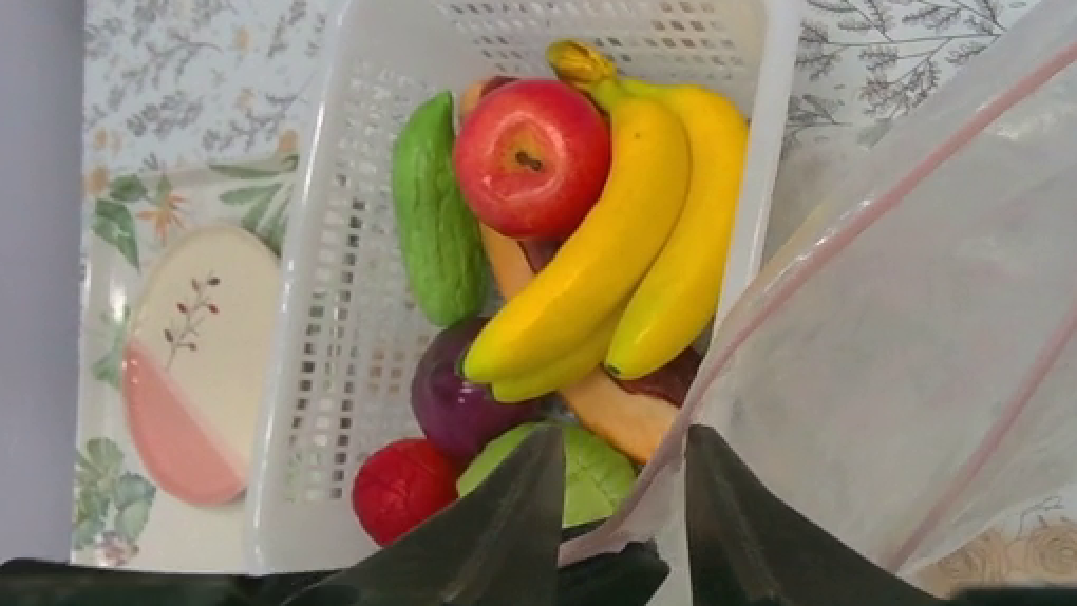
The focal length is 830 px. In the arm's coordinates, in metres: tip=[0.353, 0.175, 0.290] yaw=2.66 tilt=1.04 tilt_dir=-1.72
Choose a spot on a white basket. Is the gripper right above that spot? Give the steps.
White basket: at (678, 7)
Where the gripper would land: (919, 420)
Gap right in the picture ≈ -0.079 m
Gap up in the picture ≈ 0.180 m
Picture right, in the arm's axes = (cos(yaw), sin(yaw)) = (cos(2.66), sin(2.66)) = (-0.886, 0.463)
Picture up, in the arm's axes = (-sin(yaw), cos(yaw)) = (-0.463, -0.886)
Move = gap right * picture right + gap up * picture up = -0.079 * (-0.886, 0.463) + 0.180 * (-0.463, -0.886) = (-0.013, -0.196) m
Target = tip + move = (0.353, 0.175) + (-0.013, -0.196) = (0.340, -0.021) m
Distance to move = sqrt((-0.013)^2 + (-0.196)^2) = 0.196 m
Lined up (within 0.02 m)? 0.196 >= 0.02, so no
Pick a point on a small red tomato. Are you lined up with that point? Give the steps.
Small red tomato: at (406, 478)
Where the gripper would land: (919, 420)
Gap right in the picture ≈ -0.256 m
Gap up in the picture ≈ -0.032 m
Picture right, in the arm's axes = (cos(yaw), sin(yaw)) = (cos(2.66), sin(2.66)) = (-0.886, 0.463)
Picture up, in the arm's axes = (-sin(yaw), cos(yaw)) = (-0.463, -0.886)
Move = gap right * picture right + gap up * picture up = -0.256 * (-0.886, 0.463) + (-0.032) * (-0.463, -0.886) = (0.242, -0.090) m
Target = tip + move = (0.353, 0.175) + (0.242, -0.090) = (0.595, 0.085) m
Distance to move = sqrt(0.242^2 + (-0.090)^2) = 0.258 m
Lined up (within 0.02 m)? 0.258 >= 0.02, so no
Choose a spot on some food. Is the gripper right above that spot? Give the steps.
Food: at (440, 229)
Where the gripper would land: (919, 420)
Gap right in the picture ≈ -0.236 m
Gap up in the picture ≈ 0.102 m
Picture right, in the arm's axes = (cos(yaw), sin(yaw)) = (cos(2.66), sin(2.66)) = (-0.886, 0.463)
Picture up, in the arm's axes = (-sin(yaw), cos(yaw)) = (-0.463, -0.886)
Move = gap right * picture right + gap up * picture up = -0.236 * (-0.886, 0.463) + 0.102 * (-0.463, -0.886) = (0.162, -0.200) m
Target = tip + move = (0.353, 0.175) + (0.162, -0.200) = (0.515, -0.025) m
Distance to move = sqrt(0.162^2 + (-0.200)^2) = 0.257 m
Lined up (within 0.02 m)? 0.257 >= 0.02, so no
